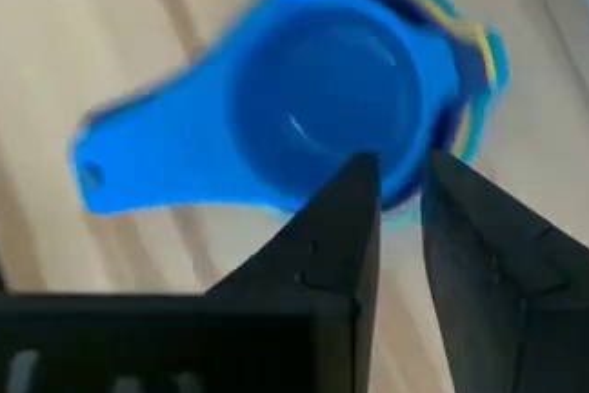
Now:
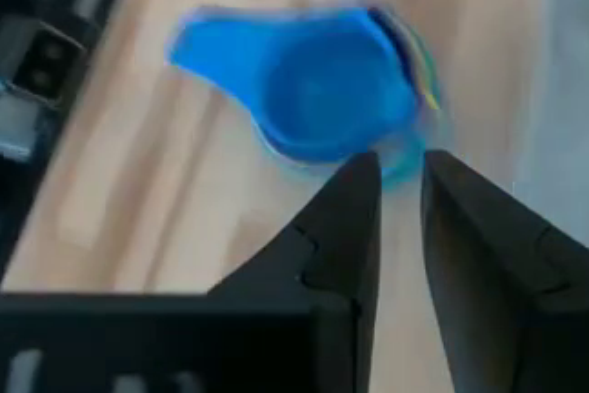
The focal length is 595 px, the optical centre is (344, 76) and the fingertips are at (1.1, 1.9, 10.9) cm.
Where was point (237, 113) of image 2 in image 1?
[225, 216]
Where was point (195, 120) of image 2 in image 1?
[178, 244]
